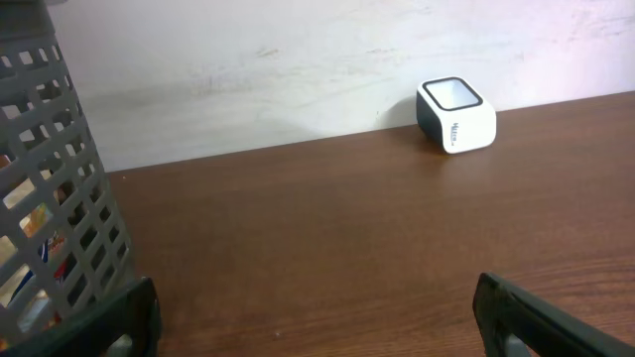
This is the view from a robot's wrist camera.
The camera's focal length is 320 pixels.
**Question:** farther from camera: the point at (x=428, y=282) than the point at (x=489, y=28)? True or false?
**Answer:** false

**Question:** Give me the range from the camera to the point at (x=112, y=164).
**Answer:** 64 cm

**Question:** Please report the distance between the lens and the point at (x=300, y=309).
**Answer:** 30 cm

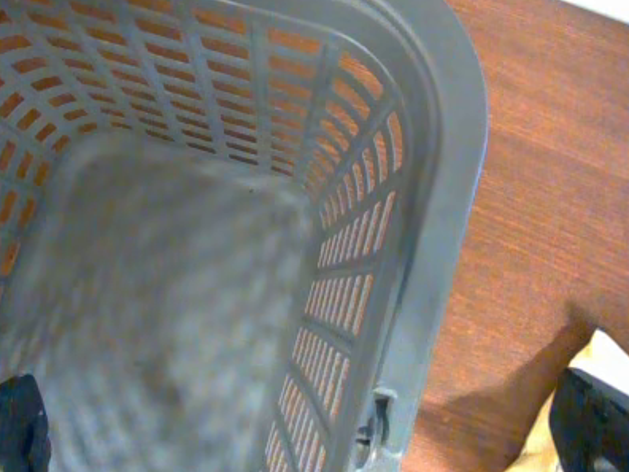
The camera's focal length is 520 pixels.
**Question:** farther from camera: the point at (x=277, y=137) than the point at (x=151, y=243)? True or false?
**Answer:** false

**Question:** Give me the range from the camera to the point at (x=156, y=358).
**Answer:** 41 cm

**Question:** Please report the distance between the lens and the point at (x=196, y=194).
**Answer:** 43 cm

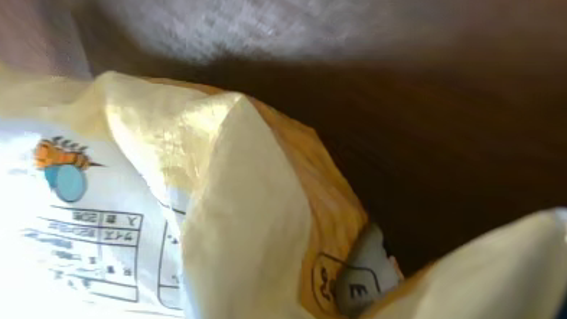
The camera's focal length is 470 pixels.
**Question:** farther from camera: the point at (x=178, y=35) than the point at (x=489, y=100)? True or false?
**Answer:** true

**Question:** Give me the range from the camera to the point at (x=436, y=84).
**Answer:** 8 cm

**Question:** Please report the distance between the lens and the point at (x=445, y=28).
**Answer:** 7 cm

